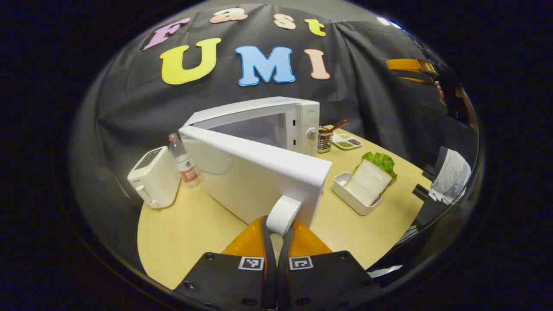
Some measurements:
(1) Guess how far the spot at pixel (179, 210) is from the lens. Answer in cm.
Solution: It's 34.8 cm away.
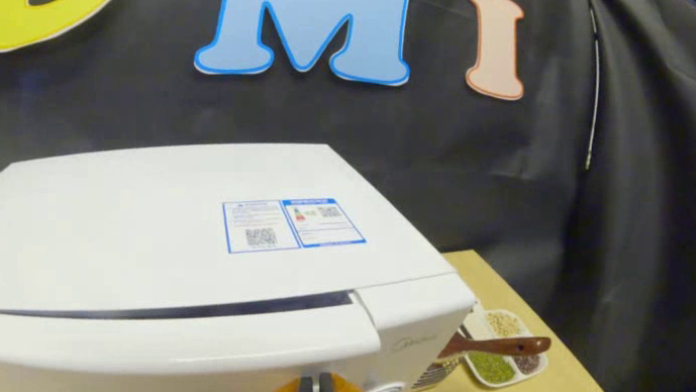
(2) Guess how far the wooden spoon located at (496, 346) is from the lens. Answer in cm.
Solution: It's 27.7 cm away.
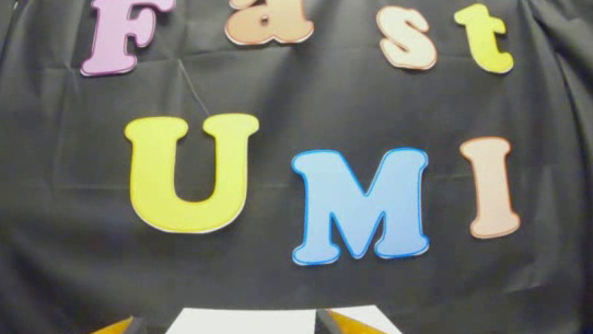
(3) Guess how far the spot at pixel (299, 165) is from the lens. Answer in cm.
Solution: It's 86.3 cm away.
